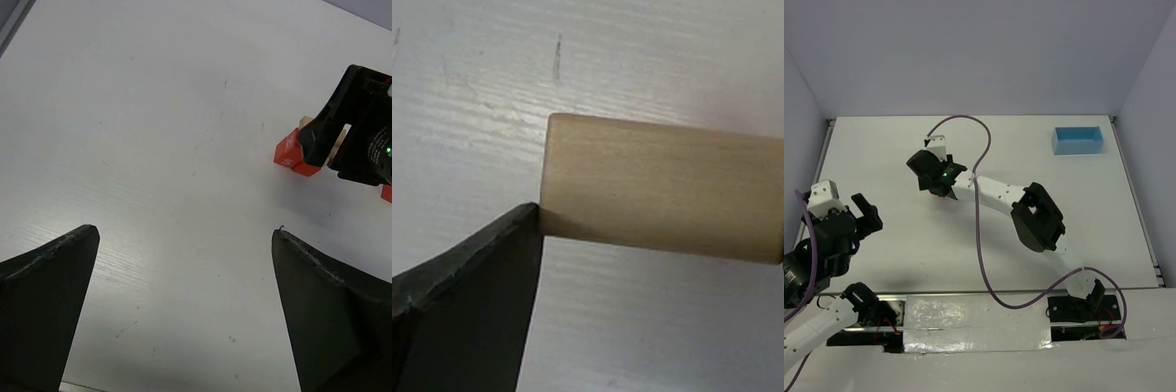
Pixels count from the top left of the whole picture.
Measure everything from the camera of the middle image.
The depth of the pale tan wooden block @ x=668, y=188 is 5.5 in.
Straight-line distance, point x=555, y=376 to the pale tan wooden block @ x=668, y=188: 4.8 in.
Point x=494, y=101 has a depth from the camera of 9.1 in.
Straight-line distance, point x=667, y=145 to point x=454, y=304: 2.4 in.
